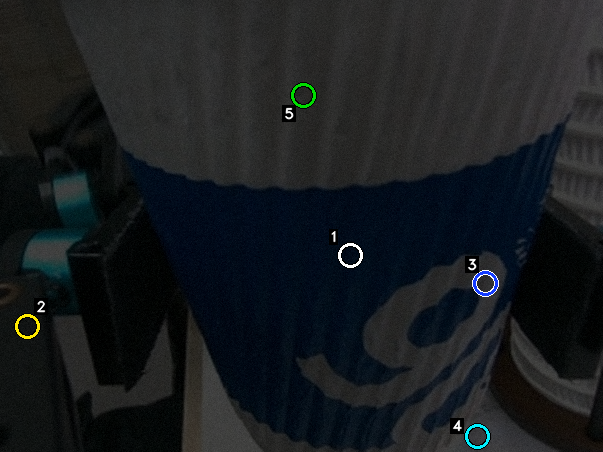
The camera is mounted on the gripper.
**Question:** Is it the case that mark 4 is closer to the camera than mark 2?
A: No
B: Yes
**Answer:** A

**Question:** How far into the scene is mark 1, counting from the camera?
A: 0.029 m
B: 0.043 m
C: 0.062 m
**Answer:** C

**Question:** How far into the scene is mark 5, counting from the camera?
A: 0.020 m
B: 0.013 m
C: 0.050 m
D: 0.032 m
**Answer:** C

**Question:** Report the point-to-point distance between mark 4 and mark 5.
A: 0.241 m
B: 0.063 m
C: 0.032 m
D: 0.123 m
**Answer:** A

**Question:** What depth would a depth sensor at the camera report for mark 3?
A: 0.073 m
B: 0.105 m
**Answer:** A

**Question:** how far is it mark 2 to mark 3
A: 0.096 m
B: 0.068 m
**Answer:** B

